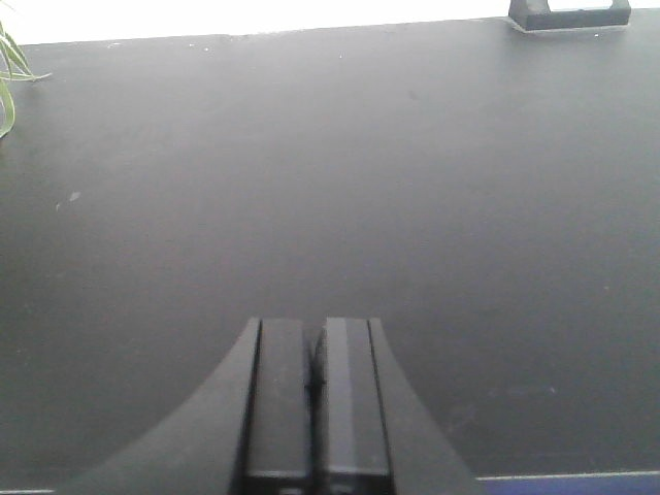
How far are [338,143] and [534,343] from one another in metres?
0.28

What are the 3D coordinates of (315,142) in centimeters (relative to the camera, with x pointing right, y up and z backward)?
(-0.3, 8.1, -50.4)

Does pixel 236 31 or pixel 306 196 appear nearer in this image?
pixel 306 196

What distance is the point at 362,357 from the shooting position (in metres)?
0.10

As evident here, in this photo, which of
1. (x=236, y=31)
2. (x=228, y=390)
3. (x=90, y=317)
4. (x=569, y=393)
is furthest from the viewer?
(x=236, y=31)

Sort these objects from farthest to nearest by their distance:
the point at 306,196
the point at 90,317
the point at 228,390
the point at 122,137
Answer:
the point at 122,137, the point at 306,196, the point at 90,317, the point at 228,390

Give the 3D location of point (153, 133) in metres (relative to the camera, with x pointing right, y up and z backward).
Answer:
(-0.176, 0.097, -0.545)

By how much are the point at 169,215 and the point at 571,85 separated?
1.514ft

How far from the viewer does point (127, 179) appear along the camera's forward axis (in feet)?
1.52

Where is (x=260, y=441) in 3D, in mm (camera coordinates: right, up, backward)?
(-9, -34, -81)

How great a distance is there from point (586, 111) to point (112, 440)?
50.5cm

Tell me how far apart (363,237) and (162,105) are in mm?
359

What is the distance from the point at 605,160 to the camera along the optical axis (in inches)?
17.16

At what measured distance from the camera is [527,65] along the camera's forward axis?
2.106 ft

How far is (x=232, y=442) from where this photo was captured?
0.240ft

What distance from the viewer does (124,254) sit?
1.221ft

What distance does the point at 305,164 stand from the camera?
18.45 inches

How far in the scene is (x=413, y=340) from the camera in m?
0.28

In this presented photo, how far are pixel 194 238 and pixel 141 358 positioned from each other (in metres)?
0.12

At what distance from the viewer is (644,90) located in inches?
21.72

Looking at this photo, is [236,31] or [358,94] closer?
[358,94]

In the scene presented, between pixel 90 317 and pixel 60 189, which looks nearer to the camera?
pixel 90 317

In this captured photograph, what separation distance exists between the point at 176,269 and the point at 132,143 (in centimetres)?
22.9
